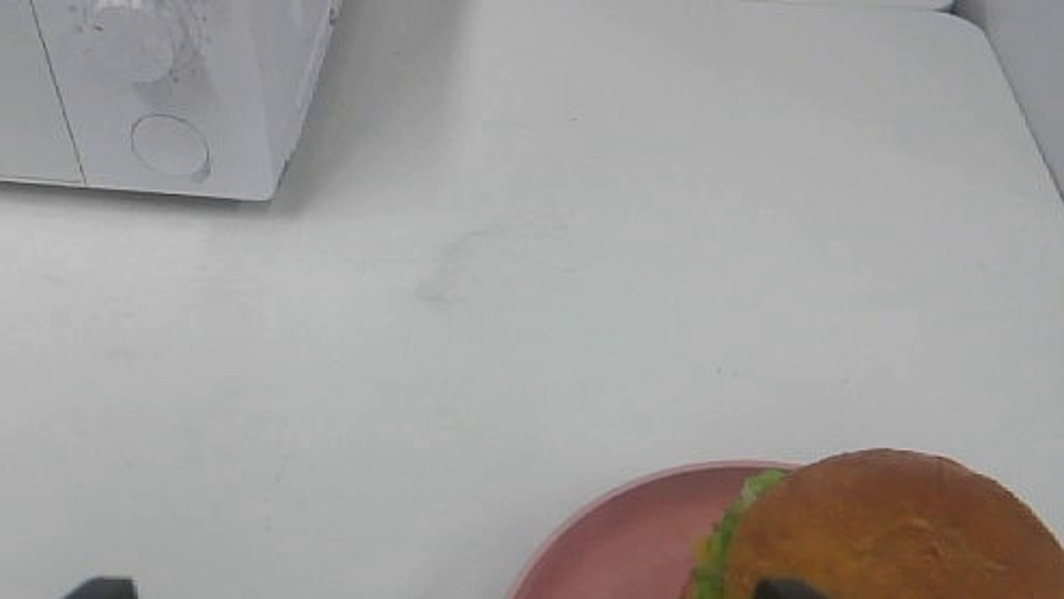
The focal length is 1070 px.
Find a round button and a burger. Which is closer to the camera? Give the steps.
Round button: at (169, 145), depth: about 50.3 cm
Burger: at (914, 541), depth: about 25.4 cm
Compare the depths: 25.4 < 50.3
Answer: burger
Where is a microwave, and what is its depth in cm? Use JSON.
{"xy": [82, 42], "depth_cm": 46.5}
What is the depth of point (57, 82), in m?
0.483
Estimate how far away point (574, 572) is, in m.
0.376
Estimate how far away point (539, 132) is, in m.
0.584
